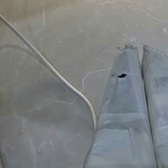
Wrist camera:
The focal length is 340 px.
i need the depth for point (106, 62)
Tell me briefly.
Roughly 62.3 cm from the viewpoint.

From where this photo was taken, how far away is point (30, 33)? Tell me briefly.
That's 65.4 cm.

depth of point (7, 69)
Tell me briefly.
Approximately 64.1 cm.

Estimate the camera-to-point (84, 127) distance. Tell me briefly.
It's roughly 60.3 cm from the lens.

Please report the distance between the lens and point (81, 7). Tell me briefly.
Point (81, 7) sits about 65.7 cm away.

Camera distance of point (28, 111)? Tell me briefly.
Approximately 61.9 cm.

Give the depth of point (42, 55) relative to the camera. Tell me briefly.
I'd say 64.2 cm.

